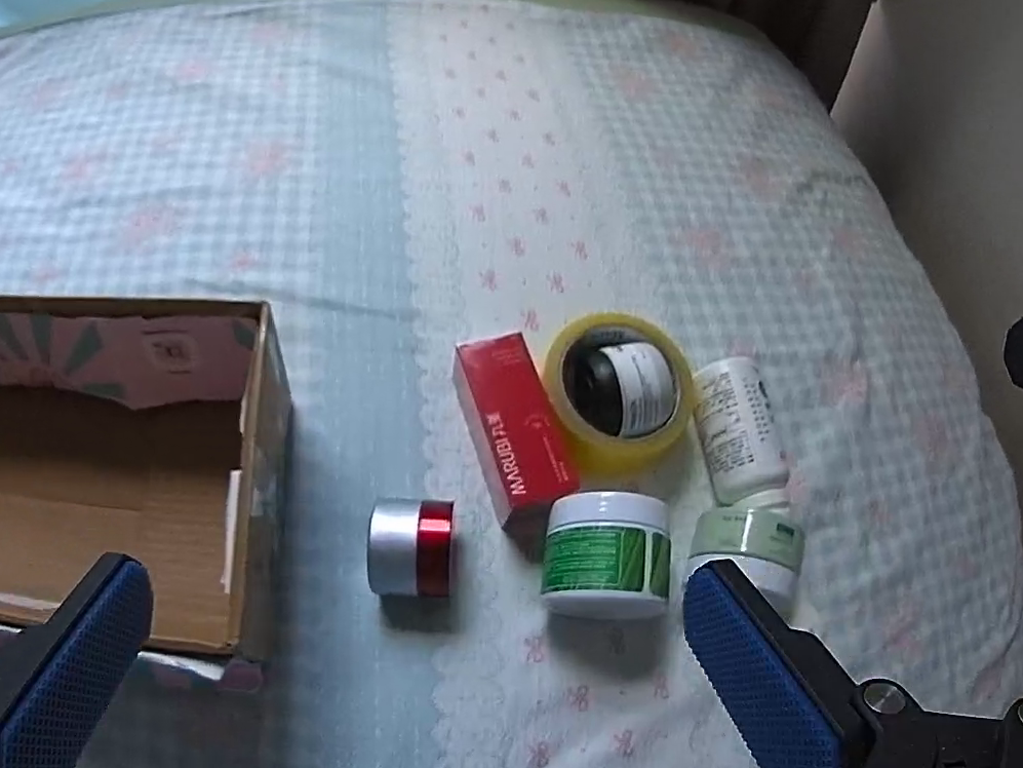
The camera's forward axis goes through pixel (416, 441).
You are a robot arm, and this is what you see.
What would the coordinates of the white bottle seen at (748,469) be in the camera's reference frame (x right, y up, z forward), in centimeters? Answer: 18.7, -5.0, 32.7
